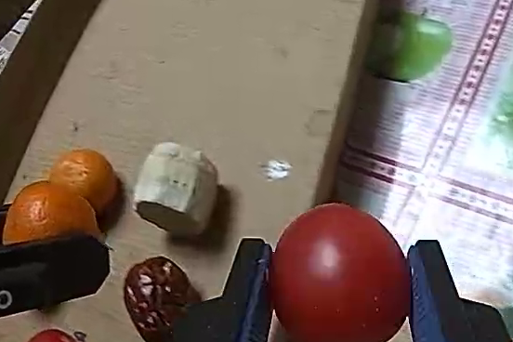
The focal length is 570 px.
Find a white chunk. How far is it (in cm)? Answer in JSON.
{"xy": [178, 180], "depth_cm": 22.8}
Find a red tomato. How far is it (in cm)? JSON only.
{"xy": [338, 272], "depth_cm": 10.5}
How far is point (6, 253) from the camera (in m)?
0.13
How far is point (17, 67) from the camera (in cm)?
30.5
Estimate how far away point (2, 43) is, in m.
0.74
